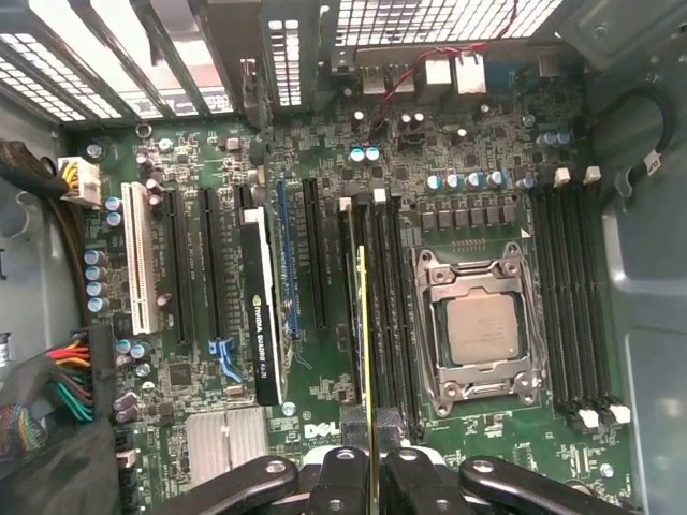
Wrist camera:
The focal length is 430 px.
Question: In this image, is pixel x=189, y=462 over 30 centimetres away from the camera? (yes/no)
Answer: No

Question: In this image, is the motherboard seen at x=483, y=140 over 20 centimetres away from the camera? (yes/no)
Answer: Yes

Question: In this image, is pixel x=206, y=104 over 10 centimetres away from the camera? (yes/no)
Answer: Yes

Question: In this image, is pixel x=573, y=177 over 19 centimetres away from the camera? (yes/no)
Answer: Yes

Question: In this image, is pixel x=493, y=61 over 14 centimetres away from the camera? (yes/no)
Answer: Yes

